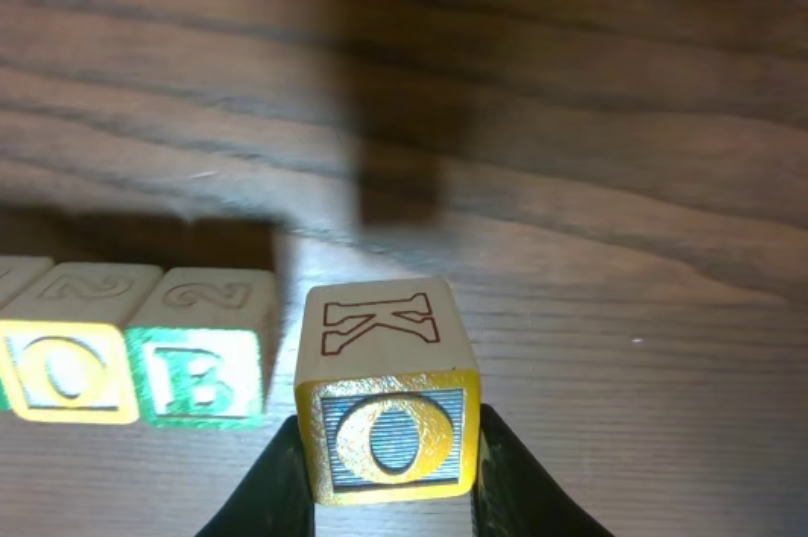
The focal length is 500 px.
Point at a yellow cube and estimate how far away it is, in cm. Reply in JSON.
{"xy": [388, 376], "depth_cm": 8.2}
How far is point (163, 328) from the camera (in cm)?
11.2
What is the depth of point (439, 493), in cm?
8.9
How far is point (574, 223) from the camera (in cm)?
13.5
